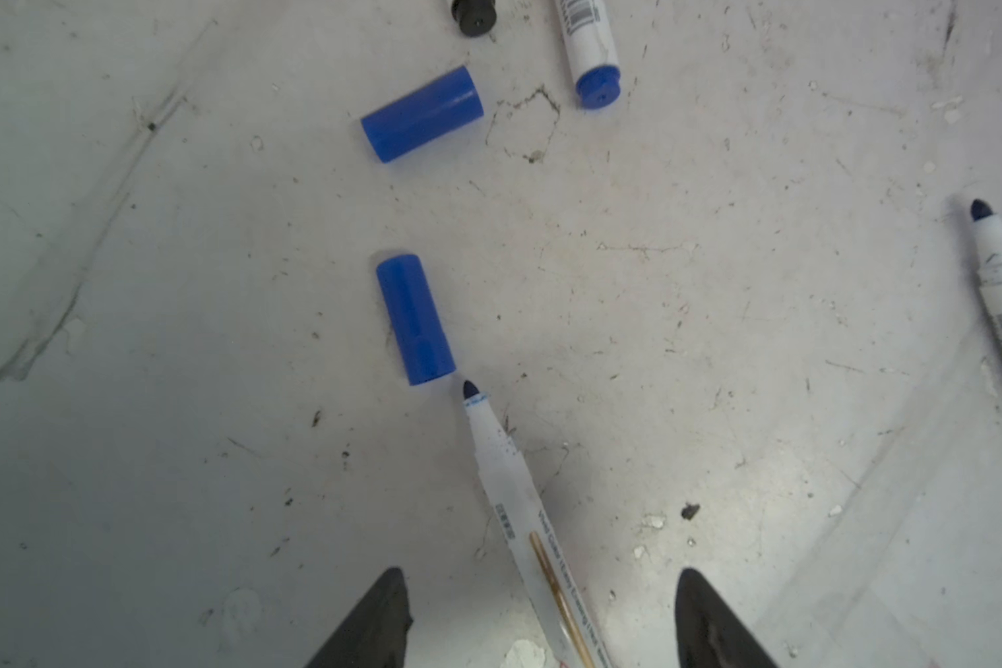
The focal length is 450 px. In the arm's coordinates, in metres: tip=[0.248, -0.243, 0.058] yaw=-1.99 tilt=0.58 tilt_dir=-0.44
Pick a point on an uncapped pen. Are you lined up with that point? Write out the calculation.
Uncapped pen: at (519, 522)
Spot straight below the gripper: (540, 552)
Gap right in the image ~ -0.005 m
Gap up in the image ~ 0.007 m
Image right, in the arm's axes = (cos(yaw), sin(yaw)) = (cos(-1.99), sin(-1.99)) = (-0.407, -0.913)
Image up, in the arm's axes = (-sin(yaw), cos(yaw)) = (0.913, -0.407)
Move = gap right * image right + gap up * image up = -0.005 * (-0.407, -0.913) + 0.007 * (0.913, -0.407) = (0.008, 0.002) m
New position = tip + move = (0.248, -0.243) + (0.008, 0.002) = (0.256, -0.241) m
Distance to move = sqrt(0.008**2 + 0.002**2) = 0.008 m
Lined up (within 0.02 m)? 0.008 < 0.02, so yes
